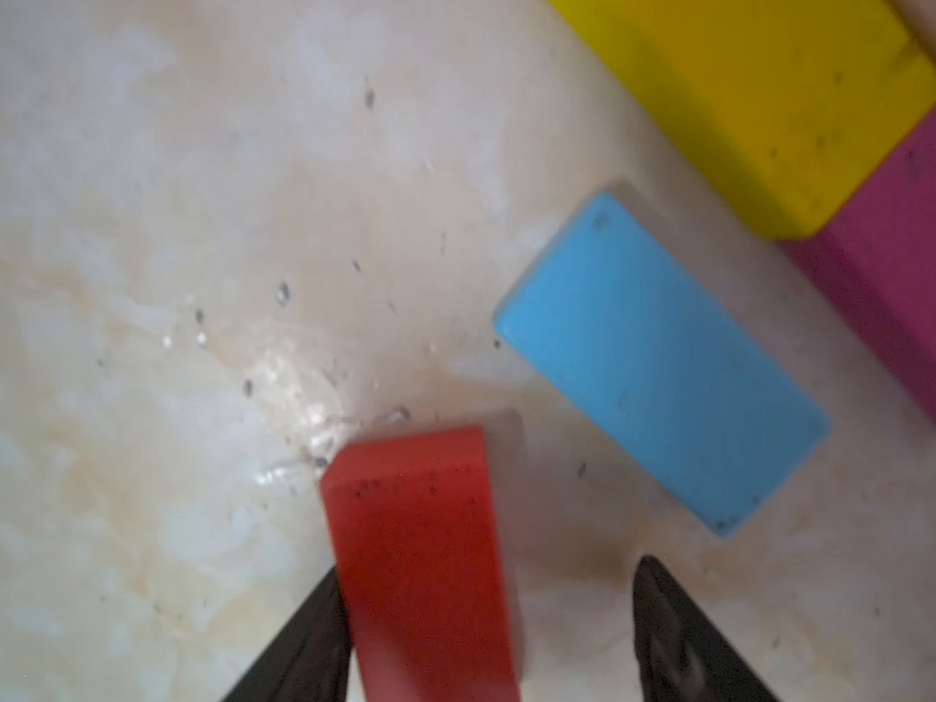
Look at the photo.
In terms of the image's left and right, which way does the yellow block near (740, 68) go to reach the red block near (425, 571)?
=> Left.
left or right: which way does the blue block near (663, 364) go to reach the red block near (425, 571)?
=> Left.
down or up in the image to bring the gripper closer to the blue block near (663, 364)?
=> Up.
